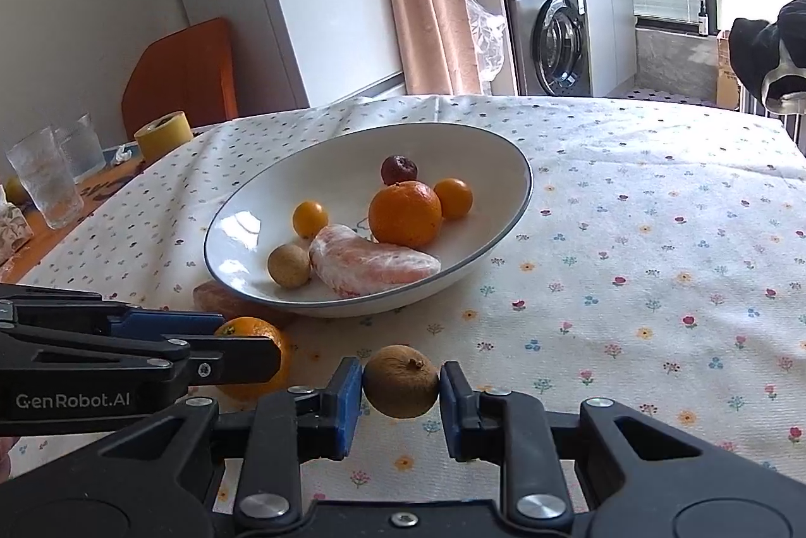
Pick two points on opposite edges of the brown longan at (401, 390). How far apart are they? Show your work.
True span ≈ 2.2 cm
Opposite edges: (401, 345), (401, 419)
Span in the image = 419 - 345 = 74 px
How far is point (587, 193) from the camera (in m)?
0.303
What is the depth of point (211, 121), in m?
1.073
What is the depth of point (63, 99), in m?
1.045
